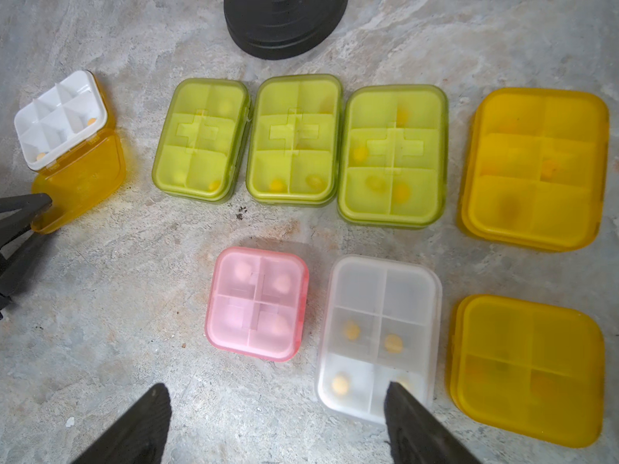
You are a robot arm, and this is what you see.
right of the claw: the pink box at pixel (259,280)? Answer yes or no.
No
The pink box: how far in front of the fingers, along the direction the hand points?
Roughly 9.8 cm ahead of the tips.
